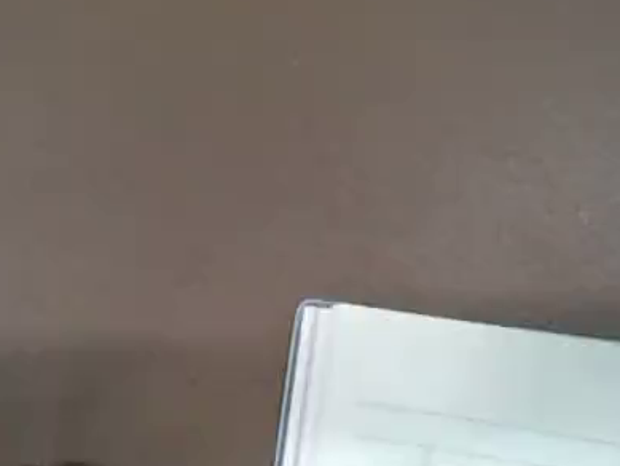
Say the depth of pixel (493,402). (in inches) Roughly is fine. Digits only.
6

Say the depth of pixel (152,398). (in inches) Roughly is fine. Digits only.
6

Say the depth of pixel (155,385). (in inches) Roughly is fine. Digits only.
6

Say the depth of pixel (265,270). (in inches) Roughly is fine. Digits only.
6

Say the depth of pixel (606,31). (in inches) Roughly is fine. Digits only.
6

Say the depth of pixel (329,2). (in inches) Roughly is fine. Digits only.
6

